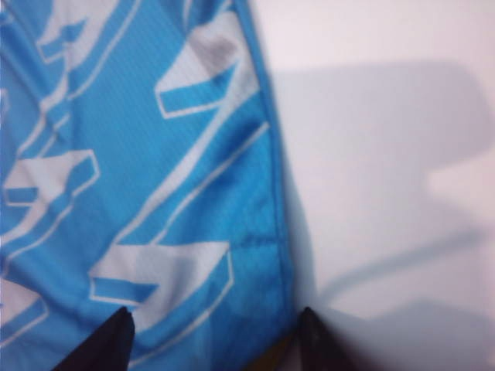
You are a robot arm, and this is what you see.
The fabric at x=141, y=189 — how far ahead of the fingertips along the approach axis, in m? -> 0.059 meters in the pointing direction.
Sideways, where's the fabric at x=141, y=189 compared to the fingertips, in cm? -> For the fabric at x=141, y=189: 3.7 centimeters left.
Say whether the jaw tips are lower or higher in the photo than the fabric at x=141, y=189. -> The jaw tips are lower in the photo.
